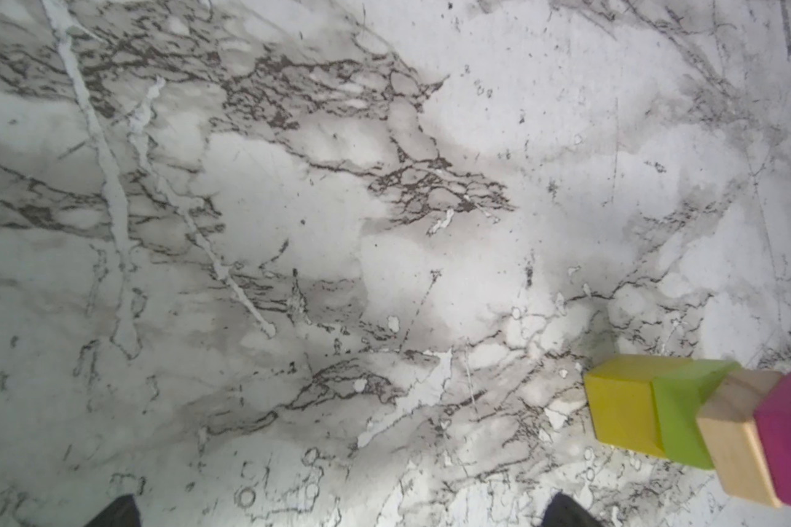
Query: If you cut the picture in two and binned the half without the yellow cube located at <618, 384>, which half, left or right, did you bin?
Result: left
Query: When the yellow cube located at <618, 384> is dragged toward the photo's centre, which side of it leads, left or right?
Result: left
